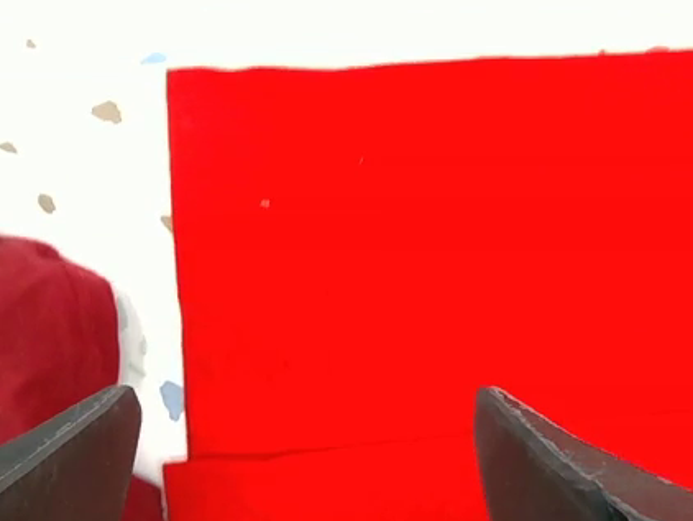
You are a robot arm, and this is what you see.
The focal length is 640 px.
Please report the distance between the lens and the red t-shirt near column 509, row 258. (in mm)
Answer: 337 millimeters.
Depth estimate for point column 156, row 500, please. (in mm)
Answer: 305 millimeters.
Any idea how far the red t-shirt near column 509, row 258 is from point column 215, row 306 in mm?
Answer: 155 millimeters.
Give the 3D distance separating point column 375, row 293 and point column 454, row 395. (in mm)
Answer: 65 millimeters.
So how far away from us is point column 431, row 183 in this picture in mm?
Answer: 344 millimeters.
